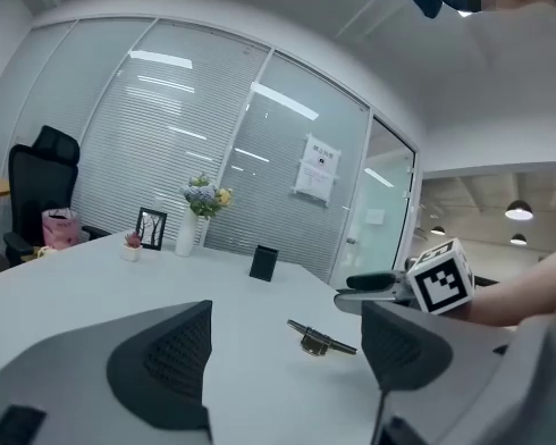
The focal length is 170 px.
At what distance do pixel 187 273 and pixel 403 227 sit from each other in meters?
2.190

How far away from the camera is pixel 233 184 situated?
111.5cm

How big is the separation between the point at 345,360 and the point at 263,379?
0.587 ft

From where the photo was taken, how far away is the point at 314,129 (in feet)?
4.144

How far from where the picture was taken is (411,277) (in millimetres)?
164

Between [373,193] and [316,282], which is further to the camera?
[373,193]

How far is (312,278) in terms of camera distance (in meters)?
0.839

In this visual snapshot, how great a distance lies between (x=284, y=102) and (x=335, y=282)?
1628 mm

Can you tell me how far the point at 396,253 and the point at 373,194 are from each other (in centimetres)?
80.0

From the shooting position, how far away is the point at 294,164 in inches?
48.64

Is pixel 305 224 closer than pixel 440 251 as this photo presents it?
No

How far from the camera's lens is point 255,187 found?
45.88 inches

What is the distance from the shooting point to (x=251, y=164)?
1140mm

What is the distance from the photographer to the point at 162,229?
0.635 metres

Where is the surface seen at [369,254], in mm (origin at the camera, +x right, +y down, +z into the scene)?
(973, 348, 1676)

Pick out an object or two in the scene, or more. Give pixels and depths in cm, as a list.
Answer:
- clip (321,339): 30.8 cm

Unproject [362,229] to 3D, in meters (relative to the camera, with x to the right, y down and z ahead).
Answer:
(0.845, 0.074, 1.602)

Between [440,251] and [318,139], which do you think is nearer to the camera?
[440,251]
